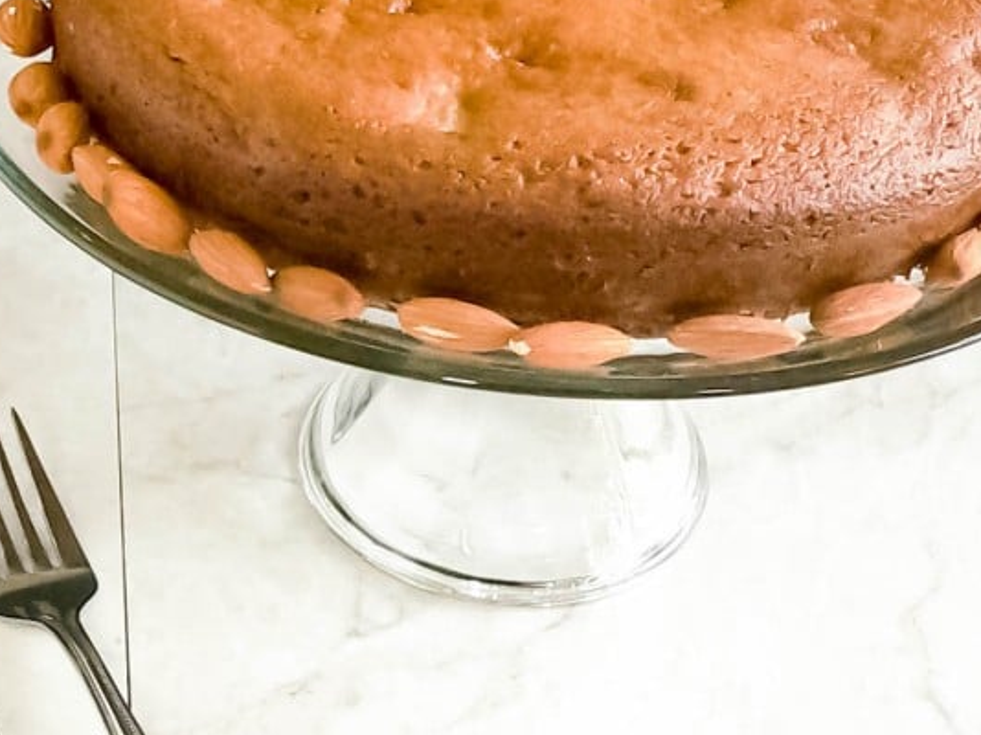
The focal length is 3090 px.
What would the cake stand foot measure tip to tip in centimeters? A rough figure will do. Format: JSON
=> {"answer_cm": 10}
wondering how long the whole almond at (x=732, y=337) is
(in centimeters) A rough figure will do. Format: JSON
=> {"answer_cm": 3}
Say how far the whole almond at (x=732, y=337) is from the cake stand foot at (x=498, y=486). (in centimeters) A rough figure will do. Format: JSON
=> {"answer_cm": 14}
